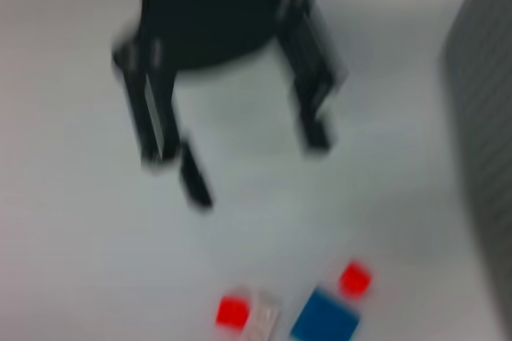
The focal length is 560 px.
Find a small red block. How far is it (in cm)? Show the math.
Pixel: (355, 279)
Edges: (345, 295), (364, 266)
Size in pixels = √((364 − 345)² + (295 − 266)²) = 35 px
Real size ≈ 2.2 cm
Distance = focal length × real size ÷ size in pixels = 560 × 2.2 ÷ 35 = 35.2 cm
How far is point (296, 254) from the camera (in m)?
0.352
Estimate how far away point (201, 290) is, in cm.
34.5
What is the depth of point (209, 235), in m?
0.356
